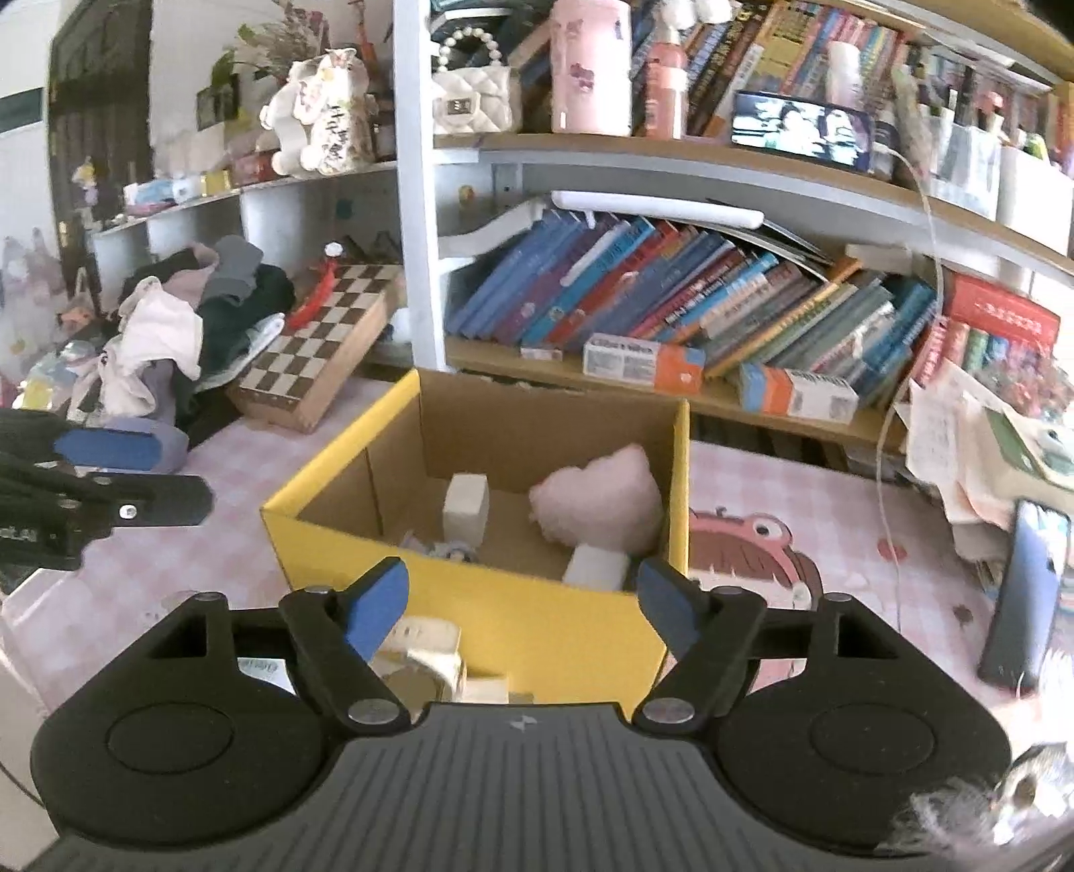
<question>Compared with the spot now at the image centre, does the phone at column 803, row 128 slip out of the picture later or earlier when the camera turns left? Format: JSON</question>
<answer>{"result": "earlier"}</answer>
<question>If a robot that mixes up left and right were told to grab the one on the left in this view, which of the pink plush toy or the phone would it grab? Format: JSON</question>
<answer>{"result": "the phone"}</answer>
